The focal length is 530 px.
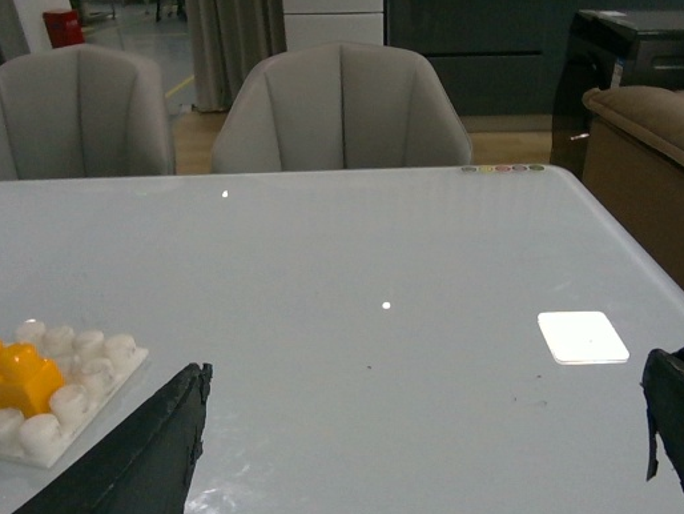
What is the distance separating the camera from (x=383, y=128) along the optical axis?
0.99m

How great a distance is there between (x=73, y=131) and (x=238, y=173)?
1.371 ft

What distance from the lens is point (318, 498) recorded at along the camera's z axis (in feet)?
1.23

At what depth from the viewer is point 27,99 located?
1047 millimetres

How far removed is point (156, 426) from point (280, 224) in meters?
0.66

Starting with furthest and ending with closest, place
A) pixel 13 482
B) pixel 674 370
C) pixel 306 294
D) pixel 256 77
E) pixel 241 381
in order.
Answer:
pixel 256 77, pixel 306 294, pixel 241 381, pixel 13 482, pixel 674 370

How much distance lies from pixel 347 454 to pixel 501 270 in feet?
1.02

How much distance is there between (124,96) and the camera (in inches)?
39.43

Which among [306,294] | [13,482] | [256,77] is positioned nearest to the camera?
[13,482]

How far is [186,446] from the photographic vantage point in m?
0.09

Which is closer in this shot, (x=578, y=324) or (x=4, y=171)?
(x=578, y=324)

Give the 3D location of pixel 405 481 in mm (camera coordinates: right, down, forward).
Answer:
(46, 162, 383)

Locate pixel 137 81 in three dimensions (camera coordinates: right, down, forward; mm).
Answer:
(-382, -328, 995)

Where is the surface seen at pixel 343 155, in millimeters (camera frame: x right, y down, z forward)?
(4, -196, 1017)

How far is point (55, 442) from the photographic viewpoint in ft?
1.29

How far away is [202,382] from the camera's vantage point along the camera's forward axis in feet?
0.34

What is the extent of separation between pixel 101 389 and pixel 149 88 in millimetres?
722

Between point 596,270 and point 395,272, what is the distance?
0.774 ft

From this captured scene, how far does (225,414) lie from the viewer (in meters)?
0.44

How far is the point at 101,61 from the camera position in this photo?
1.02 meters

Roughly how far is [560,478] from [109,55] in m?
1.03

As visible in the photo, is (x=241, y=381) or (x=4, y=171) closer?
(x=241, y=381)

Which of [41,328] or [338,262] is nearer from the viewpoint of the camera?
[41,328]
